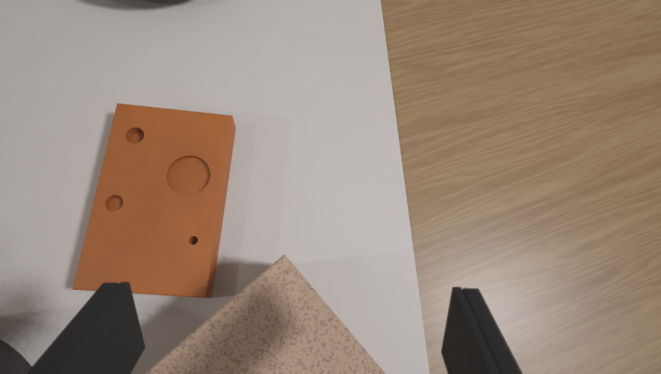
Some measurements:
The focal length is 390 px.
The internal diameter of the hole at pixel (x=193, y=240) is 0.005 metres.
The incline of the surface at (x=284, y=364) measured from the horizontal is 0°.
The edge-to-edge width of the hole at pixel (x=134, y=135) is 0.010 metres.
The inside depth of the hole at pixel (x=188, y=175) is 0.004 metres.
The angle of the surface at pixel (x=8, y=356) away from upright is 1°.
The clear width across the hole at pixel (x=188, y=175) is 0.024 metres.
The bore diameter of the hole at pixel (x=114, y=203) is 0.009 metres.
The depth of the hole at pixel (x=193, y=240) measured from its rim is 0.008 metres.
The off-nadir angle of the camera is 17°.
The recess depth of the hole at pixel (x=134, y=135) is 0.007 metres.
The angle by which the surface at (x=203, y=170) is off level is 0°.
